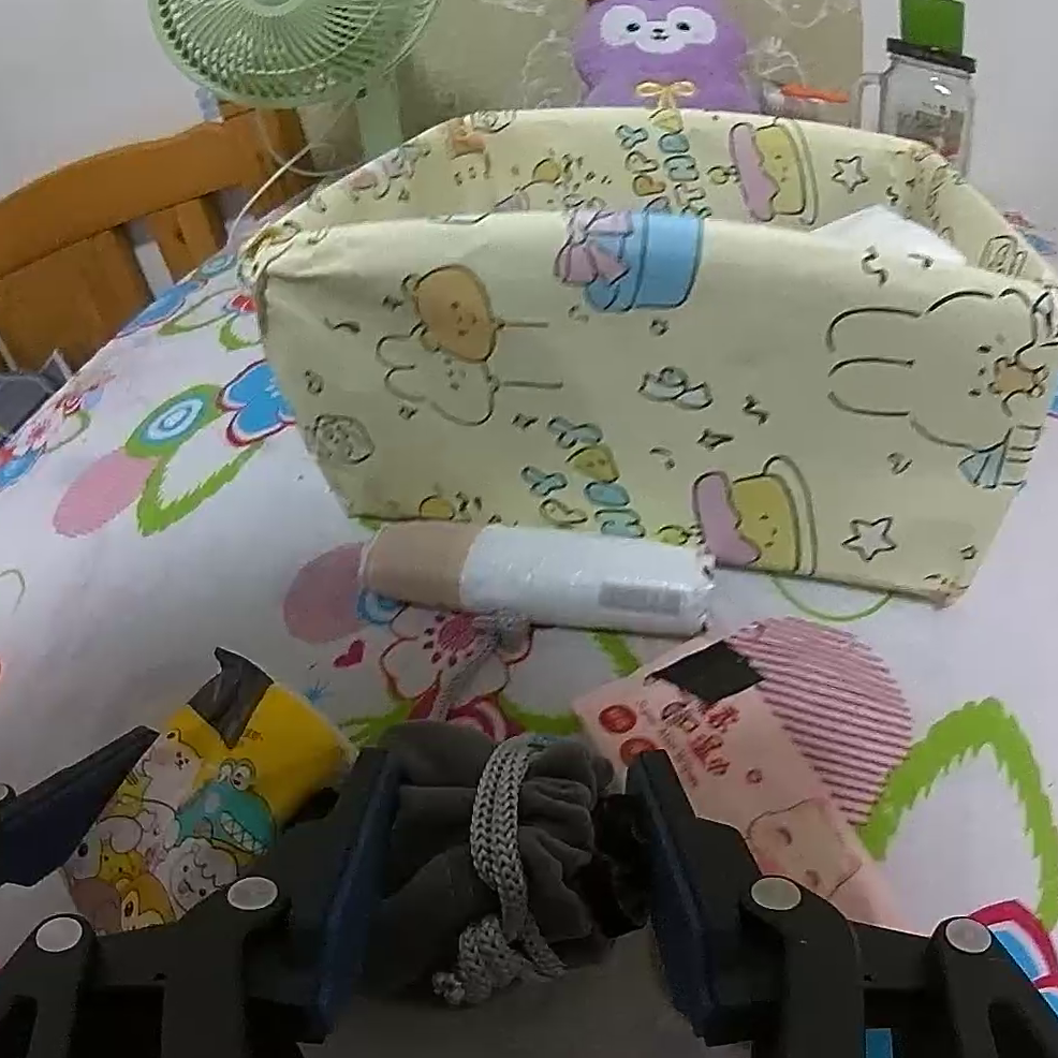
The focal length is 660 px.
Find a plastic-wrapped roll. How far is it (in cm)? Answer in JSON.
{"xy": [541, 581], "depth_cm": 16.4}
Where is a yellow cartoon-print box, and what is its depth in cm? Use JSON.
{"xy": [627, 382], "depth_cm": 13.6}
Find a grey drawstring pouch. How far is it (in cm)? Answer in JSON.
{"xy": [519, 854], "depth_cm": 9.3}
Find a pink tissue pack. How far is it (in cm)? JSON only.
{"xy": [734, 768], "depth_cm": 13.2}
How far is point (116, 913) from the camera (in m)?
0.109
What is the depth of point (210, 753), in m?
0.126
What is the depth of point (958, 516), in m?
0.132
